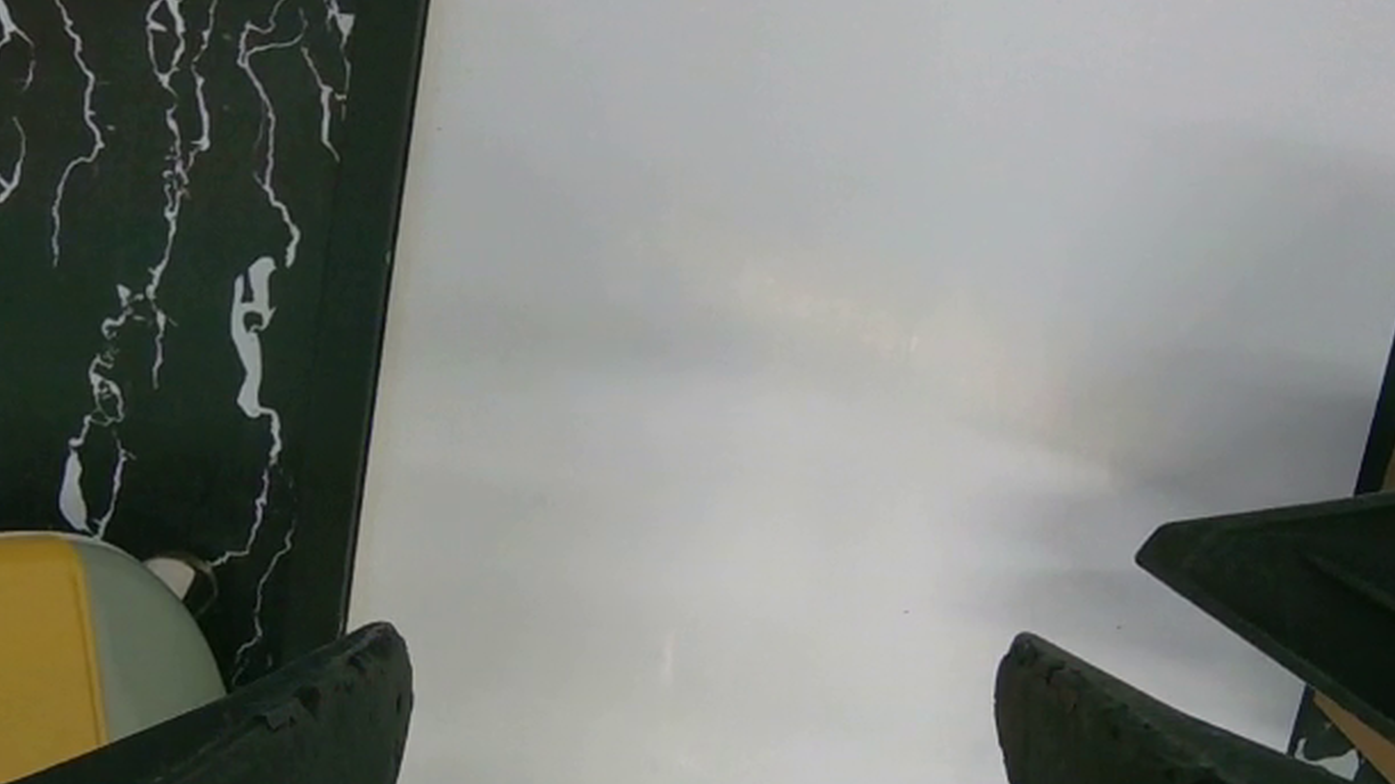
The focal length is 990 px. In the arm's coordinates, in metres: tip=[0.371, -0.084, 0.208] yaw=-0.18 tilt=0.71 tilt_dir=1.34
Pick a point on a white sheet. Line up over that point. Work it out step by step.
White sheet: pixel (906, 265)
Spot straight below the gripper: (684, 497)
Error right in the picture ≈ 0.071 m
Error up in the picture ≈ 0.074 m
Picture right, in the arm's axes = (cos(yaw), sin(yaw)) = (cos(-0.18), sin(-0.18)) = (0.984, -0.179)
Picture up, in the arm's axes = (-sin(yaw), cos(yaw)) = (0.179, 0.984)
Move = error right × picture right + error up × picture up = 0.071 × (0.984, -0.179) + 0.074 × (0.179, 0.984) = (0.083, 0.060) m
Target = tip + move = (0.371, -0.084) + (0.083, 0.060) = (0.454, -0.024) m
Length of the move = √(0.083² + 0.060²) = 0.102 m
Lined up before the move (within 0.02 m)? 0.102 ≥ 0.02, so no
